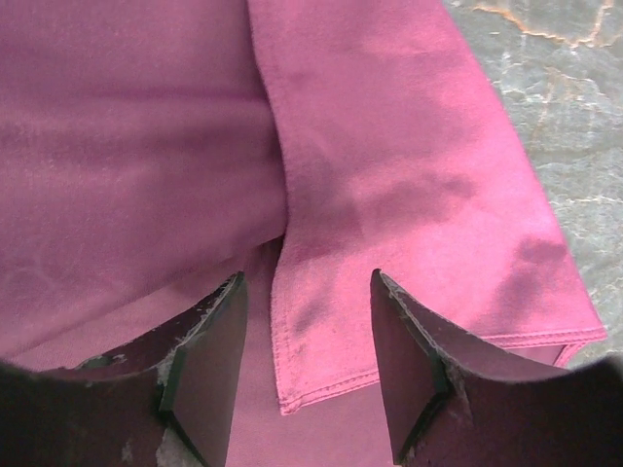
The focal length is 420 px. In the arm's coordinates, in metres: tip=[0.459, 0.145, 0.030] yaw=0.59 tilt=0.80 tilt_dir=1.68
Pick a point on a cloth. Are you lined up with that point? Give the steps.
Cloth: pixel (104, 177)
Spot straight below the gripper: (289, 269)
Offset right in the picture ≈ -0.062 m
Offset up in the picture ≈ 0.038 m
Picture right, in the arm's axes = (cos(yaw), sin(yaw)) = (cos(0.59), sin(0.59)) = (0.831, 0.556)
Picture up, in the arm's axes = (-sin(yaw), cos(yaw)) = (-0.556, 0.831)
Move = offset right × picture right + offset up × picture up = -0.062 × (0.831, 0.556) + 0.038 × (-0.556, 0.831) = (-0.073, -0.003) m
Target = tip + move = (0.459, 0.145) + (-0.073, -0.003) = (0.386, 0.142) m
Distance to move = √((-0.073)² + (-0.003)²) = 0.073 m
Lined up (within 0.02 m)? 0.073 ≥ 0.02, so no
